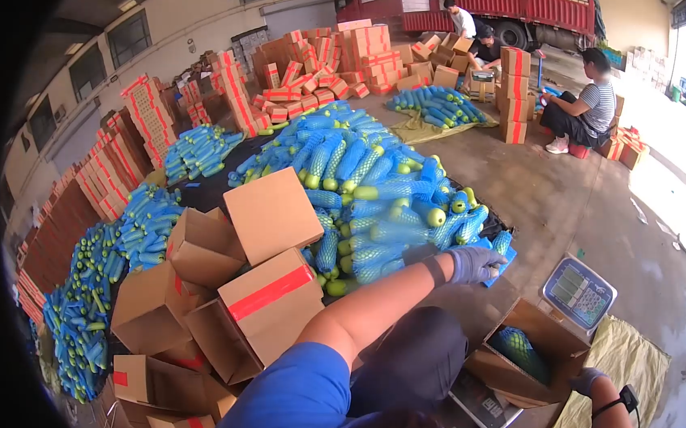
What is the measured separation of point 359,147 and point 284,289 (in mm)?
690

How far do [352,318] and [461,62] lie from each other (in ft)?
9.747

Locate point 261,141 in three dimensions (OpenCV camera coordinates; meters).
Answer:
(-0.876, -0.753, 2.449)

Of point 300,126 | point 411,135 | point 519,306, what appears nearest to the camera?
point 519,306

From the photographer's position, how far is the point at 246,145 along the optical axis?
2.391 meters

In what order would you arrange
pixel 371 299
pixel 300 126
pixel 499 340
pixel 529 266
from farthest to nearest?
pixel 300 126 → pixel 529 266 → pixel 499 340 → pixel 371 299

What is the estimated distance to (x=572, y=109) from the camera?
991 mm

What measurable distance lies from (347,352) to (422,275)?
0.182m

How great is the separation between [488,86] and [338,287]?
227.8 cm

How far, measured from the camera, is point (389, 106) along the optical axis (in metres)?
2.166

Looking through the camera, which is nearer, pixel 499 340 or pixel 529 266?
pixel 499 340

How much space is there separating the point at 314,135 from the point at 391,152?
1.265 ft

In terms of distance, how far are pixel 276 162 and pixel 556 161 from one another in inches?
72.39

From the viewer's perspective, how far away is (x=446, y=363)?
384 mm

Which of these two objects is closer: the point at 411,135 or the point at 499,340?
the point at 499,340

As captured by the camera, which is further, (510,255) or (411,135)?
(411,135)

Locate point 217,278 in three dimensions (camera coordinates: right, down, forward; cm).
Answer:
(-46.2, 23.5, 80.4)

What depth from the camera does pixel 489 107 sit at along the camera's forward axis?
6.499 feet

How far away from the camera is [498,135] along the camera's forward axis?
1571mm

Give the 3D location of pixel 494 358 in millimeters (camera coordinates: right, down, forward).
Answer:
(346, 356, 438)

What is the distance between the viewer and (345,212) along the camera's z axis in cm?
102.8

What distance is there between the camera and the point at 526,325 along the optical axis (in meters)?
0.500

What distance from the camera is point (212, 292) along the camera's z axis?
2.772ft
